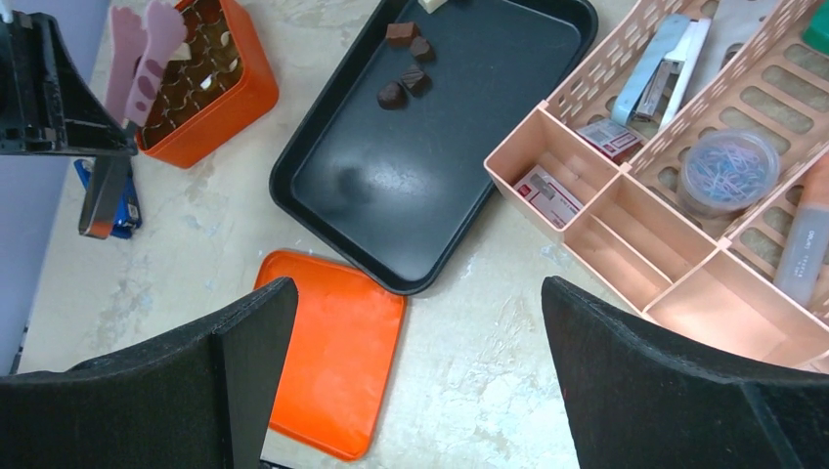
Q1. What's the distance between the gripper's fingertips and the black tray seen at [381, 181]? I need it in cm. Format: JSON
A1. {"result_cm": 33.4}

Q2. gripper to the orange lid seen at [349, 313]: go left or go right? Format: JSON
A2. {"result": "left"}

Q3. Before grasping the chocolate seen at [392, 98], does the gripper need to go left? Format: JSON
A3. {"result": true}

Q4. How far does the hand have to reach forward to get level with the orange lid seen at [349, 313]? I need it in cm. Format: JSON
A4. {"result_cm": 14.1}

Q5. fingertips to the chocolate seen at [392, 98], forward component along the gripper's axis only? I need it in cm. Format: JSON
A5. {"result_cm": 33.5}

